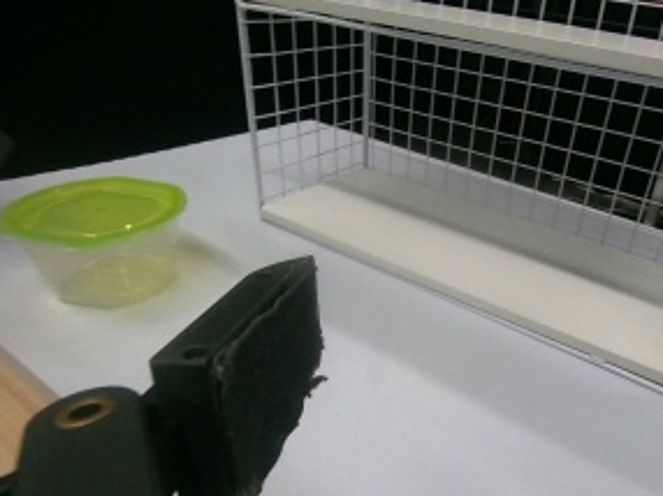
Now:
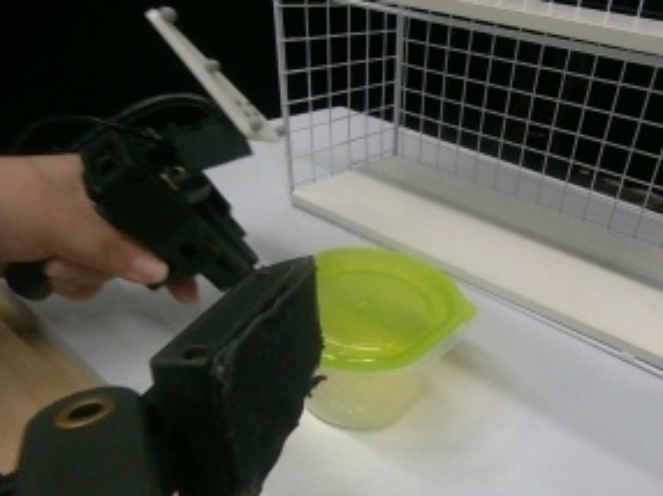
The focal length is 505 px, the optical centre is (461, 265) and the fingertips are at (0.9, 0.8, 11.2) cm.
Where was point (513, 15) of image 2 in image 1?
[477, 30]
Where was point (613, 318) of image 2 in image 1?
[583, 323]
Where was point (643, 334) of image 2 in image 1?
[613, 338]
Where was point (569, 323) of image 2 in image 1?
[538, 329]
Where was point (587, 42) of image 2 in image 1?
[548, 56]
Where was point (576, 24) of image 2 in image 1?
[536, 39]
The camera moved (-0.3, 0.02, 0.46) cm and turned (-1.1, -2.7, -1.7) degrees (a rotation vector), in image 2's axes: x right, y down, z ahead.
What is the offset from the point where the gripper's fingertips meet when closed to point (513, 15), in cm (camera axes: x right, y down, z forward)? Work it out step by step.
Match in image 1: (477, 30)
Lens distortion: small
Corrected for the turn = (477, 30) rotated by (1.1, 2.7, 1.7) degrees = (508, 18)
Shift in x = 508 - 513 = -5 px, too small to triangulate
Depth ≈ 29.5 cm
Right of the camera ≈ 3.1 cm
Down from the camera ≈ -14.8 cm
Offset = (right, down, depth) - fingertips = (3.1, -14.8, 29.5) - (0.9, 0.8, 11.2) = (2.2, -15.6, 18.3) cm
Between the fingers? no
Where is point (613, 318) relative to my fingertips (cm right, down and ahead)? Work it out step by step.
Match in image 1: (583, 323)
Lens distortion: small
Corrected for the turn = (583, 323) rotated by (1.1, 2.7, 1.7) degrees = (607, 318)
Shift in x = 607 - 613 = -6 px, too small to triangulate
Depth ≈ 35.7 cm
Right of the camera = (x - centre x) · depth / focal length = (613 - 461) · 35.7 / 505 = 10.7 cm
Down from the camera = (y - centre y) · depth / focal length = (318 - 265) · 35.7 / 505 = 3.7 cm
Offset = (right, down, depth) - fingertips = (10.7, 3.7, 35.7) - (0.9, 0.8, 11.2) = (9.8, 2.9, 24.5) cm
Between the fingers? no
